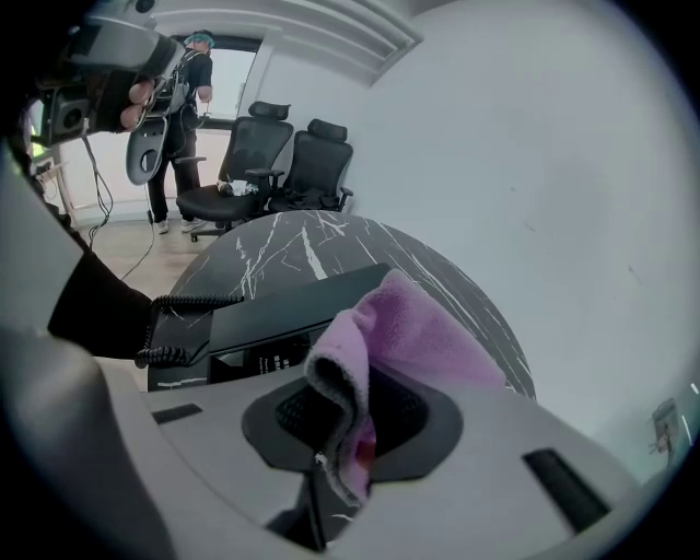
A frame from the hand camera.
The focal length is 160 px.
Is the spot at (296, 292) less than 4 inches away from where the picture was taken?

nope

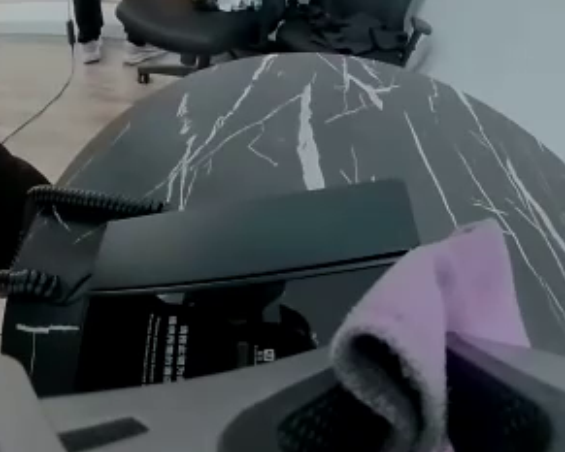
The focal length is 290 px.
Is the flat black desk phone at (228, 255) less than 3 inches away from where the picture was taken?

nope

